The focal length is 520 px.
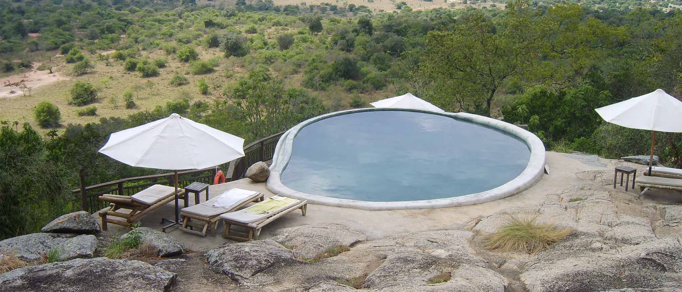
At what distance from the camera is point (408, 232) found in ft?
26.4

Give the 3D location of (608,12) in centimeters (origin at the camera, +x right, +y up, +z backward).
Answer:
(2886, 1442, -5594)

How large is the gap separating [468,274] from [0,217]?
24.4 ft

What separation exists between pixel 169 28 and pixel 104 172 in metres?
46.6

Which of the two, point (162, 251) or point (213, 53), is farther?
point (213, 53)

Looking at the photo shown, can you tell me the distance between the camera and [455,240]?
24.2ft

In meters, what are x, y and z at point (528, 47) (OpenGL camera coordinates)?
(8.43, 4.41, -23.23)

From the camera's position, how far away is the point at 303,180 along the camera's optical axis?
458 inches

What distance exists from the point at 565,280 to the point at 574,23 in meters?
30.1

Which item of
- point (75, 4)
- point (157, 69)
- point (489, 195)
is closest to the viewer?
point (489, 195)

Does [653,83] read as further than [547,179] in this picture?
Yes

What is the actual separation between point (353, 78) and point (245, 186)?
102 ft

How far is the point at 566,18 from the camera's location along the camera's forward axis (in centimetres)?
3184

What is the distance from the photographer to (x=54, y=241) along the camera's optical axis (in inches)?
263

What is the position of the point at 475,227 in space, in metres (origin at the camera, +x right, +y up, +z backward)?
(2.10, -1.28, -8.12)

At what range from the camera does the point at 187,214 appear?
7930mm

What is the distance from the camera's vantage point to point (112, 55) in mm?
48188

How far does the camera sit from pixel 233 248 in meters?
6.34

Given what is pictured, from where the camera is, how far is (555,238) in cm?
682

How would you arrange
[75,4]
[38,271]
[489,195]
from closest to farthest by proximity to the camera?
1. [38,271]
2. [489,195]
3. [75,4]

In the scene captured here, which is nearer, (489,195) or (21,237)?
(21,237)

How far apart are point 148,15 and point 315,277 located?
7374cm

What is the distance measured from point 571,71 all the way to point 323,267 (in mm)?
23798
